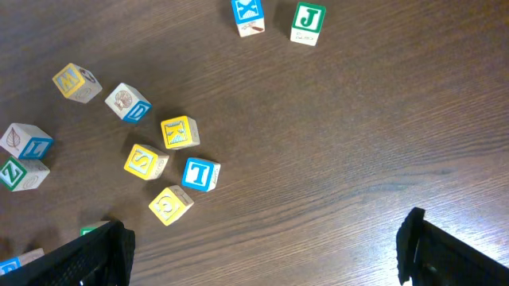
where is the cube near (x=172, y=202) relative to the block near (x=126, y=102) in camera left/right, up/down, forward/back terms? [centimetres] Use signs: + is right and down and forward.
+5.5, +10.9, -1.2
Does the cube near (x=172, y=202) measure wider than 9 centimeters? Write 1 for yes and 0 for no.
0
